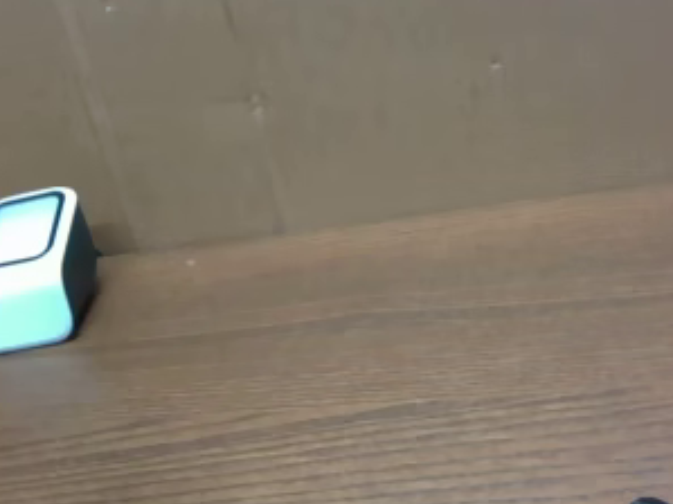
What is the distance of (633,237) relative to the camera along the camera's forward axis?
0.534 m

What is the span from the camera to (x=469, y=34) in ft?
1.878

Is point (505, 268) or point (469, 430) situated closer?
point (469, 430)

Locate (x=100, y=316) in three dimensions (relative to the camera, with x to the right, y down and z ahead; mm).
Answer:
(-194, 53, 582)

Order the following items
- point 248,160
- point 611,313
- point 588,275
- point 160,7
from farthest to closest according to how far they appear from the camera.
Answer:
point 248,160
point 160,7
point 588,275
point 611,313

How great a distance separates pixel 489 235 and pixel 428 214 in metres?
0.074

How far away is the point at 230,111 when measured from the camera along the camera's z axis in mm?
621

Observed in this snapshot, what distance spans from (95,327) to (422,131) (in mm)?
309

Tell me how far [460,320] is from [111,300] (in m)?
0.298

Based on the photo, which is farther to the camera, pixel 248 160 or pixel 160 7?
pixel 248 160

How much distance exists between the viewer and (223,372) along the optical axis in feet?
1.543

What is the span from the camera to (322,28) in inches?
22.89

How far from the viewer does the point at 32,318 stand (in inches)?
21.22

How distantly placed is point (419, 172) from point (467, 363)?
23.4 centimetres

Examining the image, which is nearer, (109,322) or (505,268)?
(505,268)

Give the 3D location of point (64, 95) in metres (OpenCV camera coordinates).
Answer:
(-0.243, -0.139, 0.632)

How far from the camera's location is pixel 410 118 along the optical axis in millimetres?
607

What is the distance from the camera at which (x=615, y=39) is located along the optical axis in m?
0.565

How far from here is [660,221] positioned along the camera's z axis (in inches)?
21.57

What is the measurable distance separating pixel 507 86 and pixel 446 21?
7.0cm

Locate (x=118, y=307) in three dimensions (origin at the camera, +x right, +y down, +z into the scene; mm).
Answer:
(-181, 46, 589)

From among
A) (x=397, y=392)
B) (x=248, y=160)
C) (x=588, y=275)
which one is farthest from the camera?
(x=248, y=160)

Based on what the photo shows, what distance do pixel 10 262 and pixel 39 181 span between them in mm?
154
